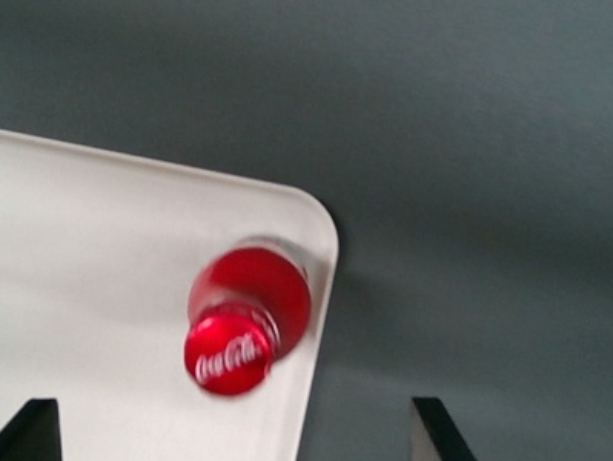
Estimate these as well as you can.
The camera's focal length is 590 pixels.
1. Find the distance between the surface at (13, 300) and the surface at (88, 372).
64 millimeters
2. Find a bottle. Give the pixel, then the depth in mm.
(240, 318), 204 millimeters
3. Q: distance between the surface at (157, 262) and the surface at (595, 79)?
289 millimeters
